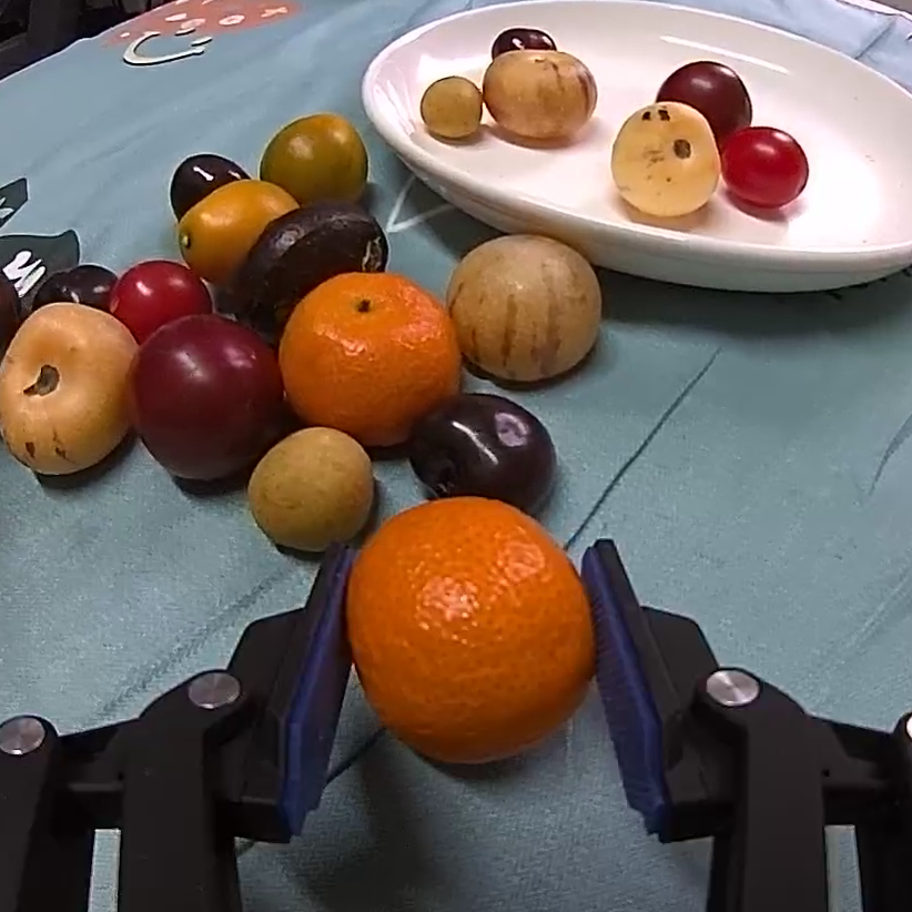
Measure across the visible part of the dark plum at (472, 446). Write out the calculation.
Real size ≈ 3.3 cm
Edge pixels: (410, 435), (556, 463)
Size in pixels = √((556 − 410)² + (463 − 435)²) = 149 px
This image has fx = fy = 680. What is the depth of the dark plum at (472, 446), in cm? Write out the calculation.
Distance = focal length × real size / size in pixels = 680 × 3.3 / 149 = 15.1 cm
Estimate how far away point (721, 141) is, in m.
0.238
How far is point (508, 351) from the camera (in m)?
0.171
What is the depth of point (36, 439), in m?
0.144
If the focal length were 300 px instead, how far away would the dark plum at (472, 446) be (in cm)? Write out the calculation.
Distance = focal length × real size / size in pixels = 300 × 3.3 / 149 = 6.6 cm
